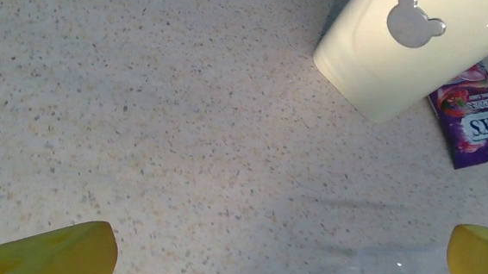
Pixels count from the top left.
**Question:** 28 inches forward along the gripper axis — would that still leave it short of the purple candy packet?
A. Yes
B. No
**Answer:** B.

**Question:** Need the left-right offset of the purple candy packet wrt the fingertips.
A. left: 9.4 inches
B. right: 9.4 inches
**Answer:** B.

